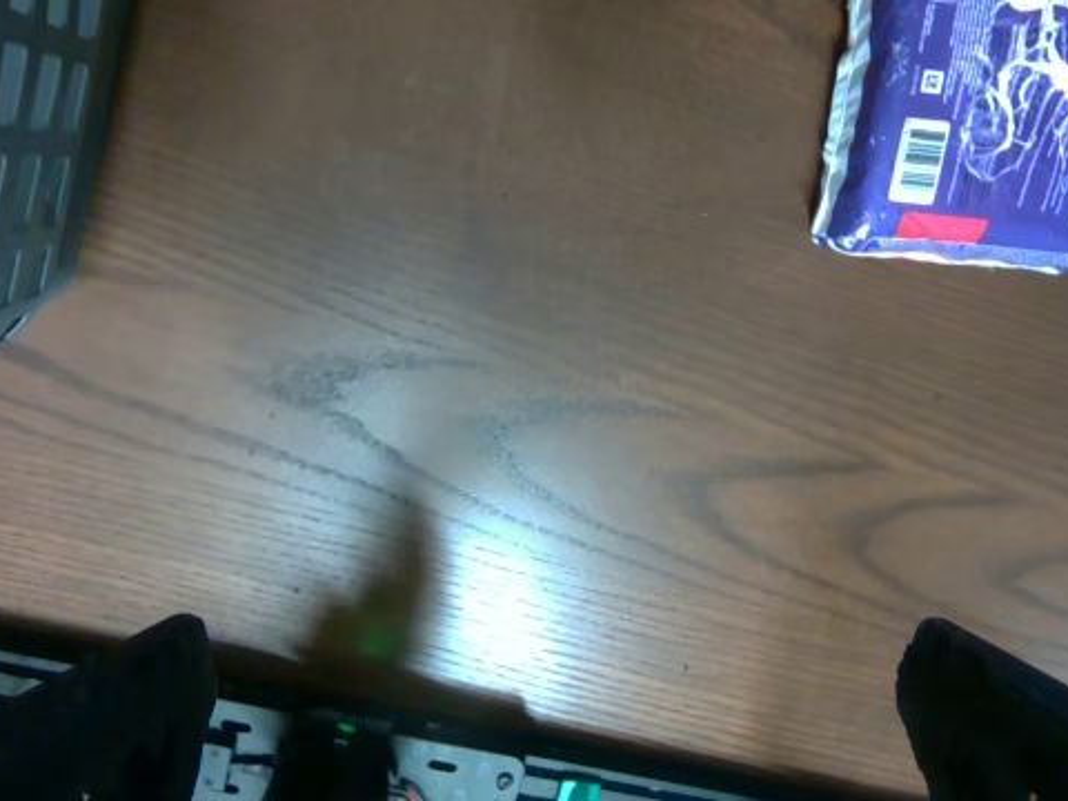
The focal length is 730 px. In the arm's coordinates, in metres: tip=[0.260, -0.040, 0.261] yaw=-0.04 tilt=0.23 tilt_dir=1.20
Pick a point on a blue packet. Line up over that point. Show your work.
Blue packet: pixel (995, 110)
Spot straight below the gripper: (508, 340)
Gap right in the picture ≈ 0.202 m
Gap up in the picture ≈ 0.105 m
Picture right, in the arm's axes = (cos(yaw), sin(yaw)) = (cos(-0.04), sin(-0.04)) = (0.999, -0.040)
Picture up, in the arm's axes = (-sin(yaw), cos(yaw)) = (0.040, 0.999)
Move = gap right × picture right + gap up × picture up = 0.202 × (0.999, -0.040) + 0.105 × (0.040, 0.999) = (0.206, 0.097) m
New position = tip + move = (0.260, -0.040) + (0.206, 0.097) = (0.466, 0.057) m
Distance to move = √(0.206² + 0.097²) = 0.228 m
Lined up to begin with (within 0.02 m)? 0.228 ≥ 0.02, so no
